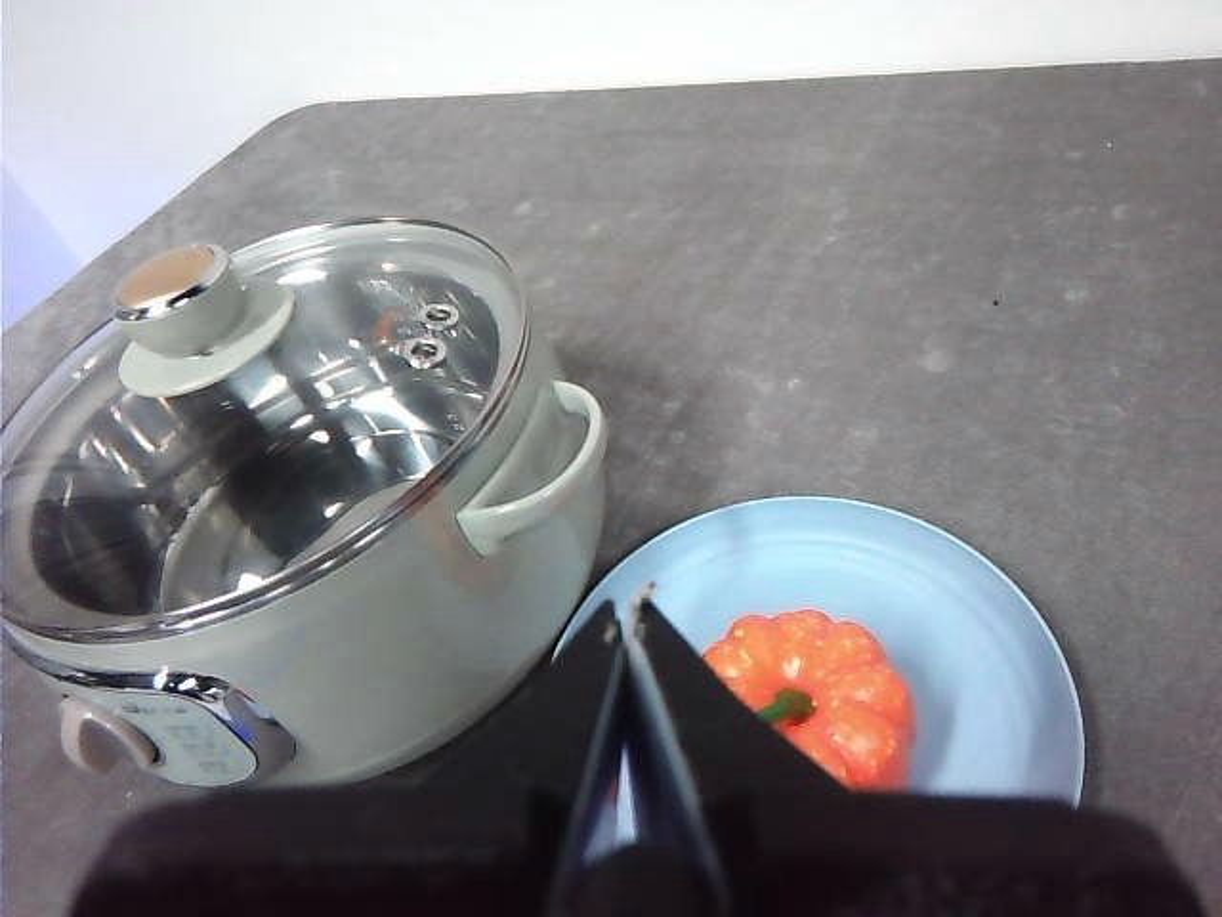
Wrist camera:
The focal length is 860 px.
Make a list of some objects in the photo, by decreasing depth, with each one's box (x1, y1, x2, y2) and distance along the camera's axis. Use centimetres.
1. white electric cooking pot: [2, 220, 605, 785]; 45.4 cm
2. glass pot lid: [2, 220, 527, 642]; 43.7 cm
3. light blue plate: [559, 497, 1085, 804]; 32.8 cm
4. orange pumpkin: [705, 609, 916, 789]; 29.2 cm

